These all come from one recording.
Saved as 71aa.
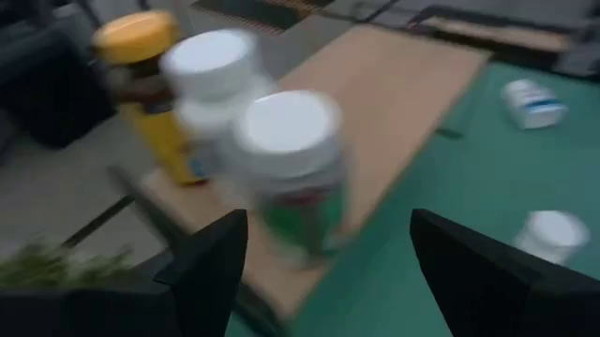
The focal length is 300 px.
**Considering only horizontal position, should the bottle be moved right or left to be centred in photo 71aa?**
right

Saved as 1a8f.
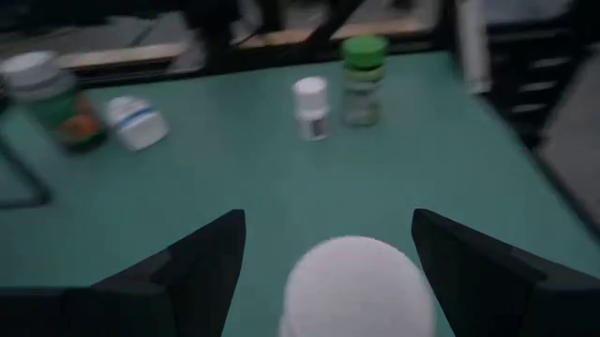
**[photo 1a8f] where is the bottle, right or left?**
left

